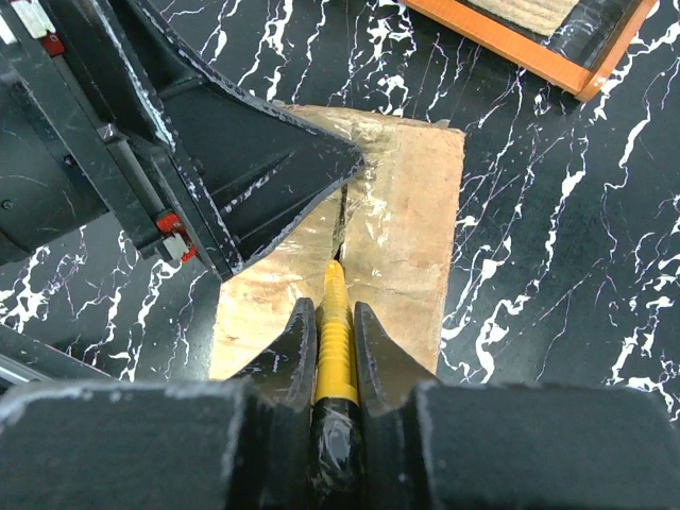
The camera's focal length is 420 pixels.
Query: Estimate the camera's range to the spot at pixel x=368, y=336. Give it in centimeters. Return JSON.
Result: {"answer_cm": 10.8}
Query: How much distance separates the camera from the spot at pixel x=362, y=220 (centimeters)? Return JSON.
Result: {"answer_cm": 19.1}
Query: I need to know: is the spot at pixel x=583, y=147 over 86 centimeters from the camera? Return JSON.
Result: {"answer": false}
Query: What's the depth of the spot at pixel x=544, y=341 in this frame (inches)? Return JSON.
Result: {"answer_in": 15.3}
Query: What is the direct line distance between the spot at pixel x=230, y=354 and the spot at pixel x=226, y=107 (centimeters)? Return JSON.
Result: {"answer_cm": 11.2}
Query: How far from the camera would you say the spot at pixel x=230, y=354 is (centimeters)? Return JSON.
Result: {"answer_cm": 19.6}
